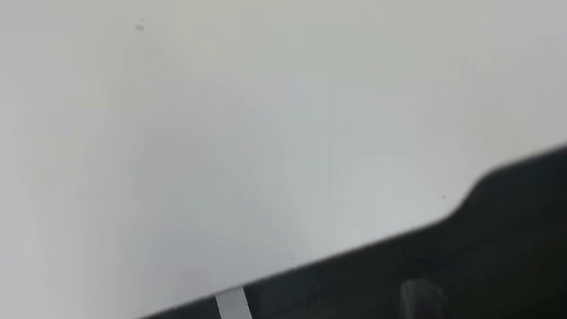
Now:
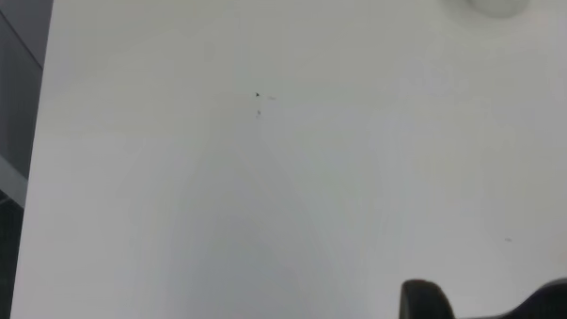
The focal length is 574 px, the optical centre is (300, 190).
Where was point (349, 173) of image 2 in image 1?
[261, 102]
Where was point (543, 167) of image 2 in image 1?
[459, 53]
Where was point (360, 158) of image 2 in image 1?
[270, 83]
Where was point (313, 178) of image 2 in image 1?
[224, 116]
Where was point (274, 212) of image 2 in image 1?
[190, 162]
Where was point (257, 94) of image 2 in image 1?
[140, 31]
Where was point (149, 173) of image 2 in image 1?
[41, 147]
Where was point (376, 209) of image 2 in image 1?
[297, 136]
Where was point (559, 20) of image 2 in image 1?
out of view
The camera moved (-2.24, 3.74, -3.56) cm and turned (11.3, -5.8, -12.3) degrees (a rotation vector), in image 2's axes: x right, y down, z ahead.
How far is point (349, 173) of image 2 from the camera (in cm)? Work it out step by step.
Match in image 1: (261, 102)
Lens distortion: small
Without the rotation = (261, 102) rotated by (-11.3, 5.8, 12.3) degrees = (326, 215)
Disparity in y = 215 - 173 = 42 px
Pixels from centre = 215 - 190 = 25 px
Depth = (focal length * move down - pixels from centre * move ahead) / disparity = (574 * 3.74 - 25 * (-3.56)) / 42 = (2146.76 - (-89)) / 42 = 2235.76 / 42 = 53.2 cm
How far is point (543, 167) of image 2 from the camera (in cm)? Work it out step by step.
Match in image 1: (459, 53)
Lens distortion: small
Without the rotation = (459, 53) rotated by (-11.3, 5.8, 12.3) degrees = (533, 209)
Disparity in y = 209 - 167 = 42 px
Pixels from centre = 209 - 190 = 19 px
Depth = (focal length * move down - pixels from centre * move ahead) / disparity = (574 * 3.74 - 19 * (-3.56)) / 42 = (2146.76 - (-67.64)) / 42 = 2214.4 / 42 = 52.7 cm
